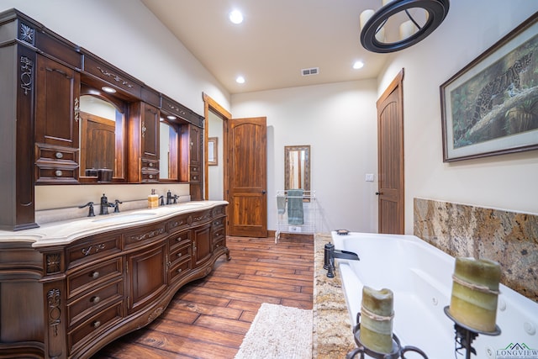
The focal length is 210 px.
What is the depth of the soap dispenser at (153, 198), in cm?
205.1
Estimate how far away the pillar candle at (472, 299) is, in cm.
43.4
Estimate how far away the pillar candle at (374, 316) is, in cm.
45.6
